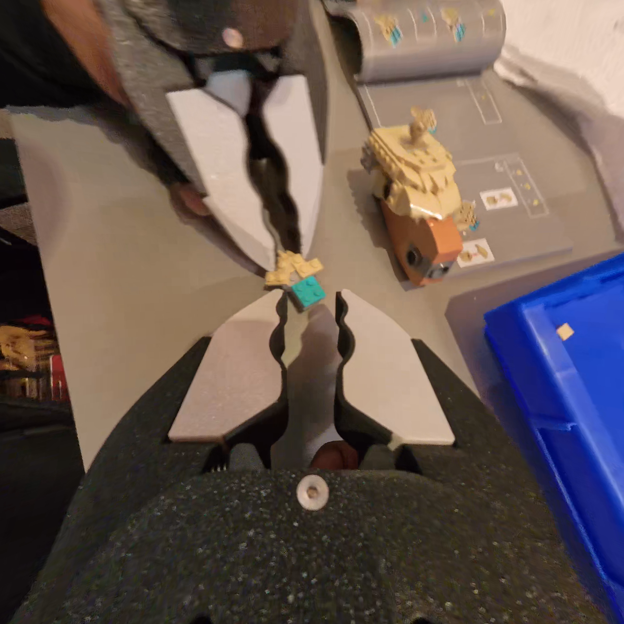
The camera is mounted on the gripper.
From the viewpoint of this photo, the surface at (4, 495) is 5.5 inches away.
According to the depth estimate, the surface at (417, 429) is 2.6 inches from the camera.
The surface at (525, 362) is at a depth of 5.5 inches.
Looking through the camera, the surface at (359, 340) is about 3.7 inches away.
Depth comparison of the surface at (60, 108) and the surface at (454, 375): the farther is the surface at (60, 108).
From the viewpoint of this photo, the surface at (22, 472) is 5.8 inches away.
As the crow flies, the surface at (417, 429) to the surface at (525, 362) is 4.6 inches.
